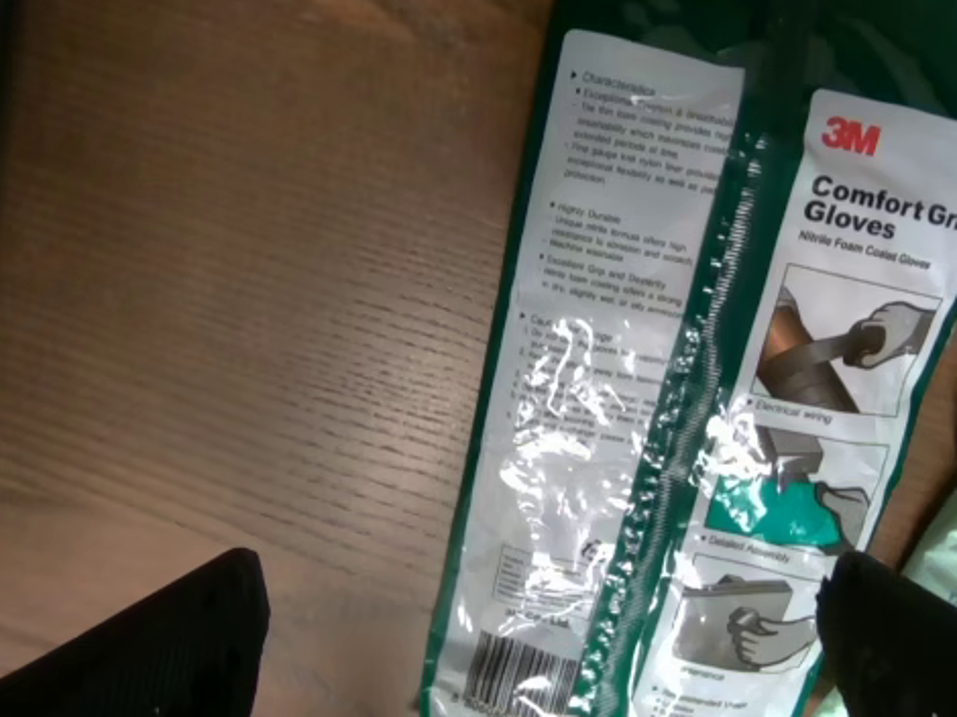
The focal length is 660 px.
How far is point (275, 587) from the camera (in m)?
0.241
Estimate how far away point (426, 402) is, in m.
0.218
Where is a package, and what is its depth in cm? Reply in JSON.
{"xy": [784, 129], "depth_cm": 17.7}
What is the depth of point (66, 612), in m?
0.249
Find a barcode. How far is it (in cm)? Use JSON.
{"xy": [518, 679], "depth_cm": 22.9}
